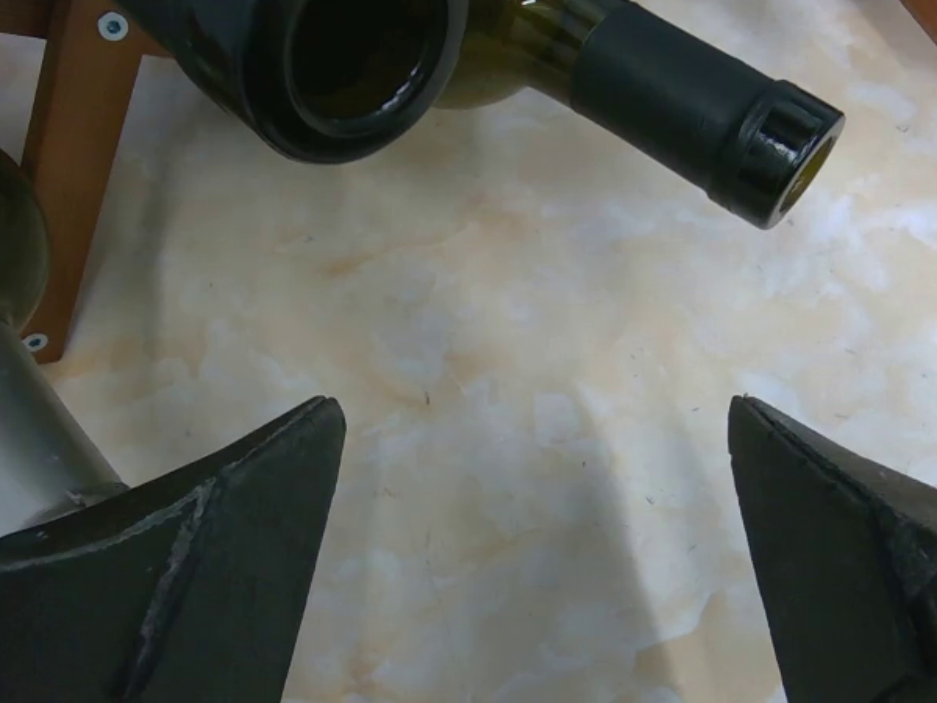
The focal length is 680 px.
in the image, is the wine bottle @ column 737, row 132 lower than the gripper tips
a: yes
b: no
b
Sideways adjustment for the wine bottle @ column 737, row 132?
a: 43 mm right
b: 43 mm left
a
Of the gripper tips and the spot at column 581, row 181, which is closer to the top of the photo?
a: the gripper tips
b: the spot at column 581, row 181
b
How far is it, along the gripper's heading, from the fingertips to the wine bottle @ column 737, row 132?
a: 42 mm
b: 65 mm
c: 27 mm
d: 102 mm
a
